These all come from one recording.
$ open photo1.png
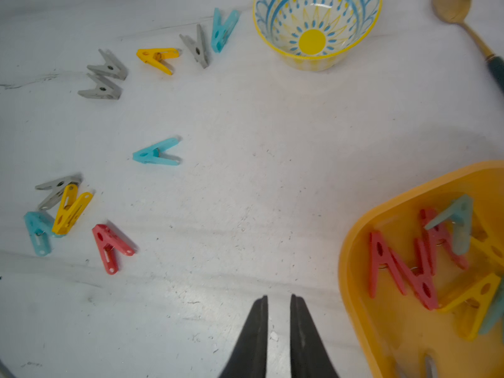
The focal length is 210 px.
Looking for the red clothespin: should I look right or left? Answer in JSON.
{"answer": "left"}
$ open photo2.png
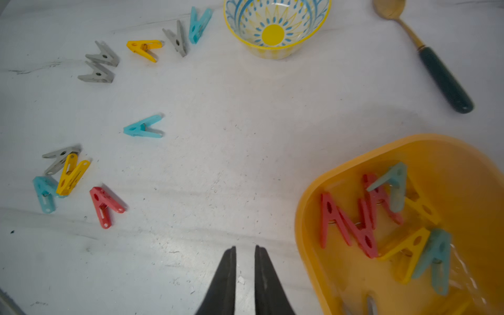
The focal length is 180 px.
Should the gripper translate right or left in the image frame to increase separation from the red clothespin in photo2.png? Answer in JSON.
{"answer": "right"}
